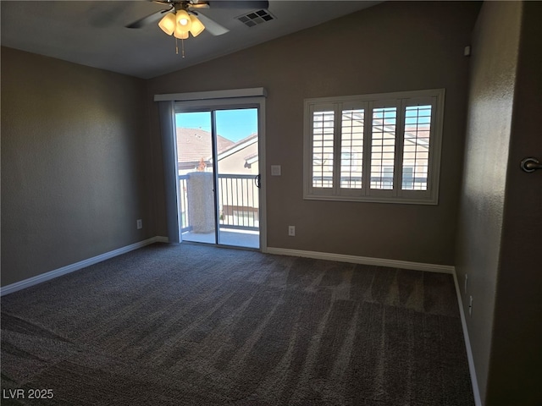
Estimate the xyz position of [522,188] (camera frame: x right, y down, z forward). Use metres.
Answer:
(1.12, -0.07, 1.43)

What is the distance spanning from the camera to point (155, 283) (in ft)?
11.2

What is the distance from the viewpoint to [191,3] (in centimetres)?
223

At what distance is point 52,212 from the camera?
356 cm

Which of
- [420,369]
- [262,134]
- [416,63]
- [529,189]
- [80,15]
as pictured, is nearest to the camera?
[529,189]

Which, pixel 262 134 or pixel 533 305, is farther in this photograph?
pixel 262 134

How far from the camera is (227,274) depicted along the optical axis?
364 cm

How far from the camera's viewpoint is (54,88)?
349cm

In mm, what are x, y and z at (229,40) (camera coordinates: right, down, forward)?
(-488, -1938, 3793)

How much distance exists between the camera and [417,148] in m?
3.51

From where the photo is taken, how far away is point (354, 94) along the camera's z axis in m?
3.71

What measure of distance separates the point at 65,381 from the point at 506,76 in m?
3.00

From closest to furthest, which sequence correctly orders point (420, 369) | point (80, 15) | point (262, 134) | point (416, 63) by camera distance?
point (420, 369), point (80, 15), point (416, 63), point (262, 134)

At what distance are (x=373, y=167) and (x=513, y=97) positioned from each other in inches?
90.1

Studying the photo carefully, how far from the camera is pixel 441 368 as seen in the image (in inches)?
80.2

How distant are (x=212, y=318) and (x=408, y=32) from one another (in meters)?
3.50

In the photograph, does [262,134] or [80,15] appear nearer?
[80,15]

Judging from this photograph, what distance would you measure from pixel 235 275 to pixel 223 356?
1.45 metres

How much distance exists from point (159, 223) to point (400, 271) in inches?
140

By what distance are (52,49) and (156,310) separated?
2827mm

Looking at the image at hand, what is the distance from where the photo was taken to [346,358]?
2148mm

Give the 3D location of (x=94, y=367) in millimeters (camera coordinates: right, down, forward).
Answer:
(-1158, 1080, 2092)

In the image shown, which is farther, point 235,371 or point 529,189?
point 235,371
